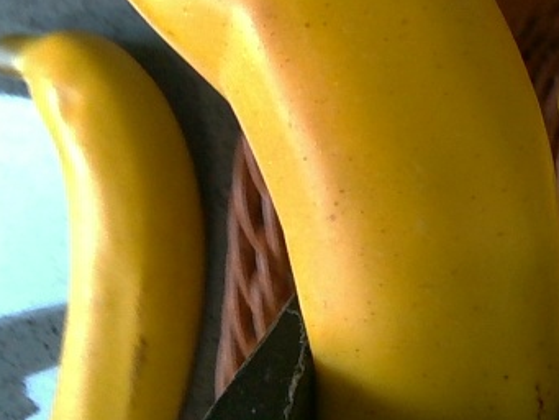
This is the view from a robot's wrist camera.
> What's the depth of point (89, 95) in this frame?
The range from the camera to point (89, 95) is 8 inches.
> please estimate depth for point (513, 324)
The scene depth at point (513, 324) is 3 inches.
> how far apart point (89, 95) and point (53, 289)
Between point (89, 95) and point (53, 289), the distance is 4 inches.
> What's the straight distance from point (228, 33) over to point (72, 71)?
The actual distance between point (228, 33) and point (72, 71) is close to 6 inches.
